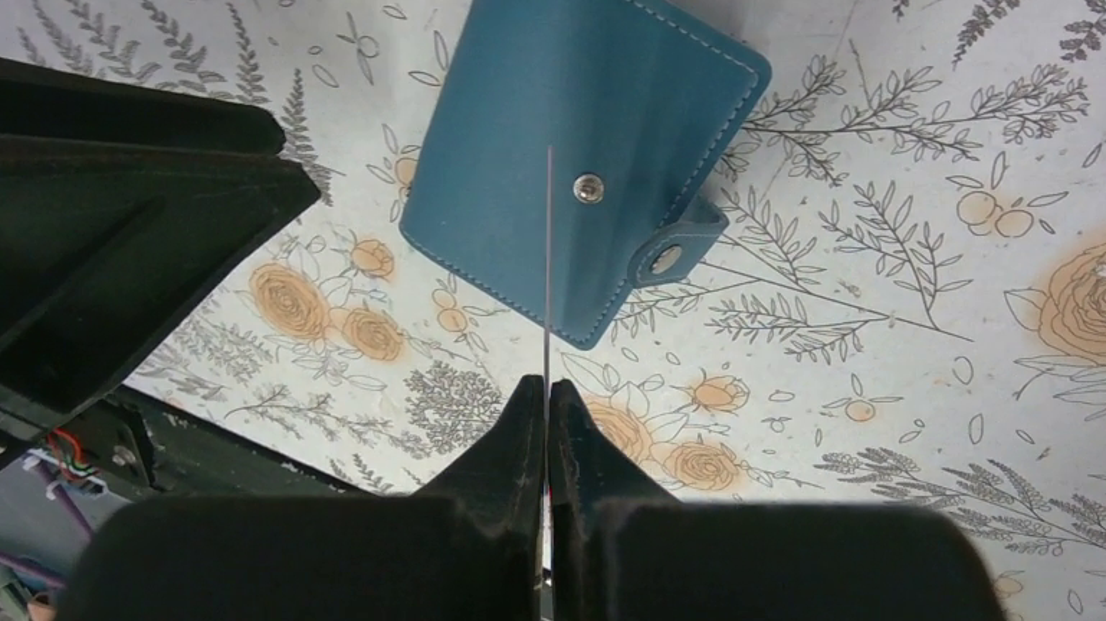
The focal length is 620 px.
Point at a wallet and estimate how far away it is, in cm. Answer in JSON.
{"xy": [599, 78], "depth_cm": 15.8}
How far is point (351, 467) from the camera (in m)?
0.330
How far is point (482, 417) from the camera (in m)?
0.274
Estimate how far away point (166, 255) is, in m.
0.149
